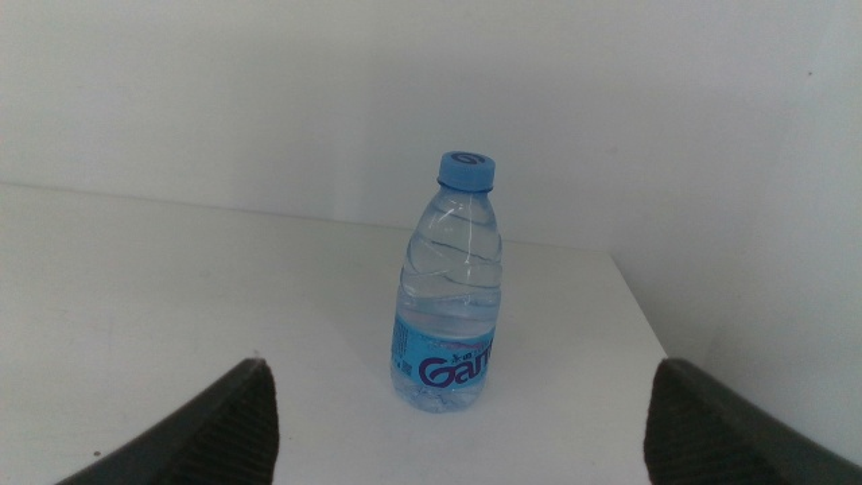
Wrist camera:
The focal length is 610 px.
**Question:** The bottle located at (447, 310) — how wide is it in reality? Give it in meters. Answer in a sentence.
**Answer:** Side to side, the width of the bottle located at (447, 310) is about 0.06 m.

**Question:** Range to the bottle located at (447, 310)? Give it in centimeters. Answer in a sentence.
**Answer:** The distance between the lens and the bottle located at (447, 310) is 36 cm.

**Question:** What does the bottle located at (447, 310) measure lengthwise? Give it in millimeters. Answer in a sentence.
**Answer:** Tip to tip, the bottle located at (447, 310) measures about 163 mm.

